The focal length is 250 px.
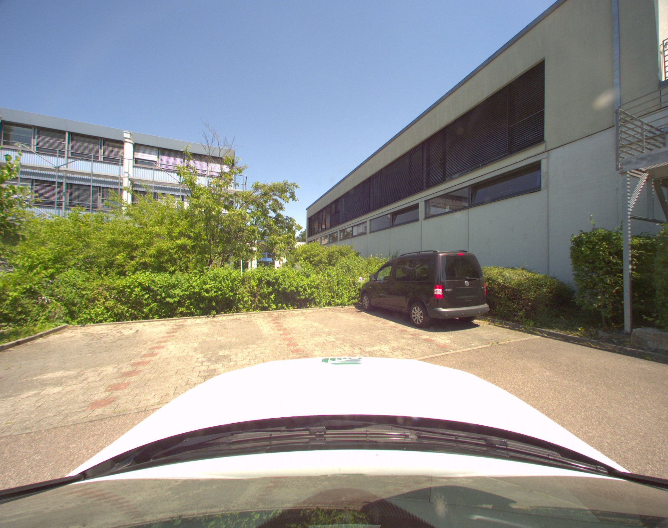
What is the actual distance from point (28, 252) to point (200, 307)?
18.5 ft

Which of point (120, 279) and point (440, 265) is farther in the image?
point (120, 279)

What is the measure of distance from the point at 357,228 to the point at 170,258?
15.3m

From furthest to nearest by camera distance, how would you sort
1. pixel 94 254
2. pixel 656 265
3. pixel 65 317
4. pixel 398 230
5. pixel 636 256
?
pixel 398 230 → pixel 94 254 → pixel 65 317 → pixel 636 256 → pixel 656 265

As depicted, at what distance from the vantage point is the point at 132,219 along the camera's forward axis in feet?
29.8

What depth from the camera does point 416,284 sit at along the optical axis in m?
6.19

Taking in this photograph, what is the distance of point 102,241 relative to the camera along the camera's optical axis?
8.41 m

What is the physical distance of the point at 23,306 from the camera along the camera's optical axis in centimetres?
623

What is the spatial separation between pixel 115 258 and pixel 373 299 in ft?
26.6

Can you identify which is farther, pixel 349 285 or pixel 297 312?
pixel 349 285

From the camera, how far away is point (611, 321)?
17.6ft

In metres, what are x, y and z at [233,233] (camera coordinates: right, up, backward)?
(-4.55, 1.26, -10.82)

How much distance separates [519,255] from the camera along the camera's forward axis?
8.51m

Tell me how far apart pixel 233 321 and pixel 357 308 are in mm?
4114

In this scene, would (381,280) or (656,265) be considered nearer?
(656,265)

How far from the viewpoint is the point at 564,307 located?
251 inches

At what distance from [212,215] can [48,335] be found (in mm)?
4664

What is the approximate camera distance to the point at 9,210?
4.49 m

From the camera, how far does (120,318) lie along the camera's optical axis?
7.09m

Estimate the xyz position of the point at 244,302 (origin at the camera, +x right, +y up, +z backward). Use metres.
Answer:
(-3.11, -1.30, -8.29)

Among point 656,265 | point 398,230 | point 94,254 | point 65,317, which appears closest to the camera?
point 656,265

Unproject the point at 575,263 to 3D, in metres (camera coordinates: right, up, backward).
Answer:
(5.02, -0.01, -5.31)

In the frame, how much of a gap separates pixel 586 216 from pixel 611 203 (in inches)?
21.9
